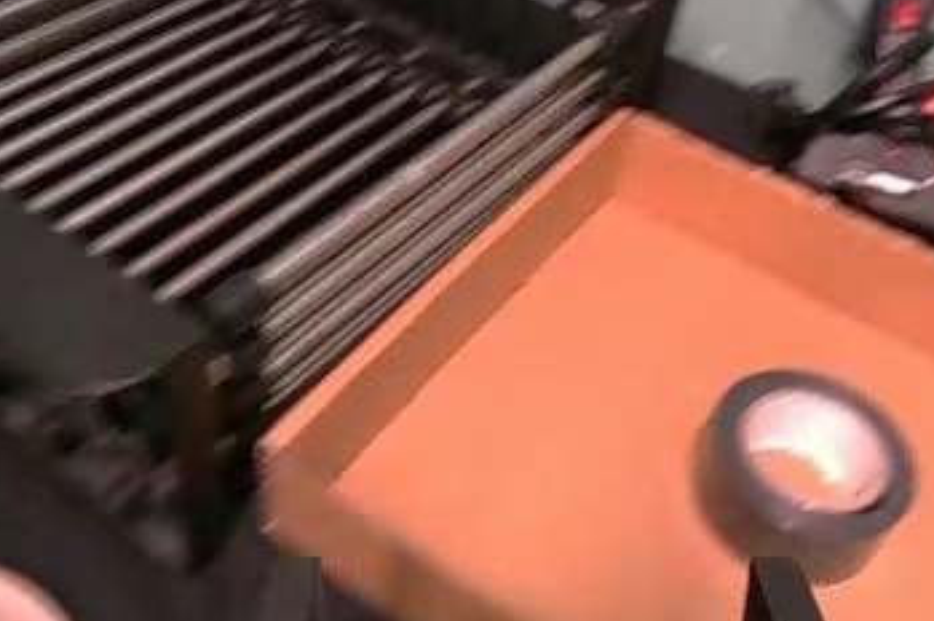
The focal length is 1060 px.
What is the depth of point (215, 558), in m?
0.284
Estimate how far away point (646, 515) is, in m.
0.310
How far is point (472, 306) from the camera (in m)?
0.340
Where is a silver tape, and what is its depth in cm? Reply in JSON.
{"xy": [806, 472], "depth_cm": 32.5}
